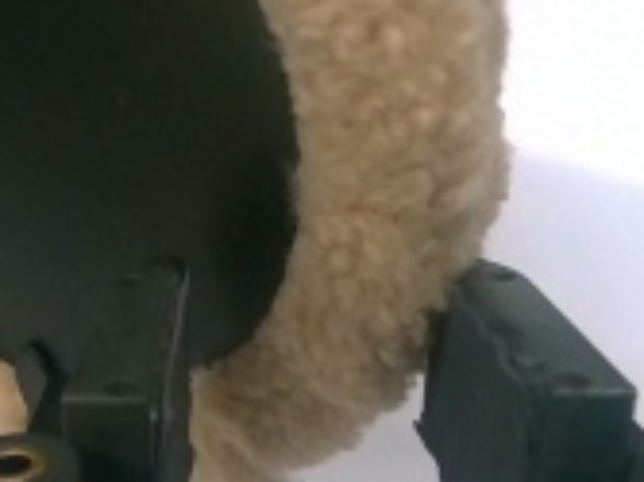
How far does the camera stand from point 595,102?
0.212 m

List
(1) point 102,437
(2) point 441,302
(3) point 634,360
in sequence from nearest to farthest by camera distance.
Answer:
(1) point 102,437
(2) point 441,302
(3) point 634,360

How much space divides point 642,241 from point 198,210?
12.3 centimetres

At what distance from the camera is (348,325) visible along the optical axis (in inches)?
3.70

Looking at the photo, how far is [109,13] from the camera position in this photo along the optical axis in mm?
87

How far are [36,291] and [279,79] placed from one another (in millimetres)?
67

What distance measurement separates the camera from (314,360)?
9.7 centimetres

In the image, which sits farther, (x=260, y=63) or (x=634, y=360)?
(x=634, y=360)

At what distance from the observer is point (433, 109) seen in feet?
0.269

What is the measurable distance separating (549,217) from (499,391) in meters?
0.120

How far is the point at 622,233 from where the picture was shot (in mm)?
190

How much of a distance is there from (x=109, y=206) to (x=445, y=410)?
49mm

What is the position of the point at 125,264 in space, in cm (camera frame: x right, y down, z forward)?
(-2.8, 0.3, 11.5)

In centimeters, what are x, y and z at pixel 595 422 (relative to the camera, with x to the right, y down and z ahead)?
(2.3, 1.5, 7.3)

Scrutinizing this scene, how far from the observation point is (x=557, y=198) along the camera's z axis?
195mm

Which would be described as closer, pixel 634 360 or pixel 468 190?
pixel 468 190

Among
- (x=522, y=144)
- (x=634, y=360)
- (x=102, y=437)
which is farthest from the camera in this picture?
(x=522, y=144)

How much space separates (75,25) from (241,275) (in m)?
0.035

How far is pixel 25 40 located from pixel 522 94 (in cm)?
14.7

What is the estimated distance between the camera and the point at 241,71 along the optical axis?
8.7cm

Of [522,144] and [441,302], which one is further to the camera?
[522,144]

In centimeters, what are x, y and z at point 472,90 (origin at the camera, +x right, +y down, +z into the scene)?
(1.4, -1.4, 8.3)

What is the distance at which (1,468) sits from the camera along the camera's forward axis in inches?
2.63
